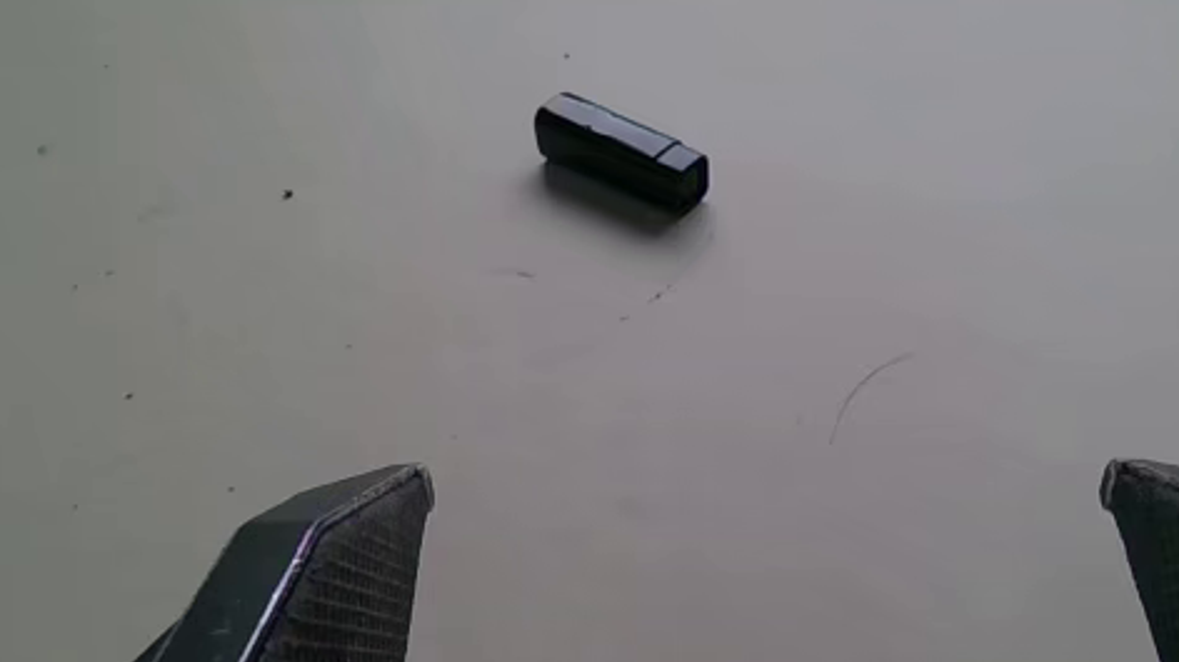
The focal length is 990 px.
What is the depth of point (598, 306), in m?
0.159
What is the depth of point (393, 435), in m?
0.143
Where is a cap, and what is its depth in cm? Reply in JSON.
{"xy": [620, 156], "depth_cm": 16.9}
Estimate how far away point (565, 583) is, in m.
0.123
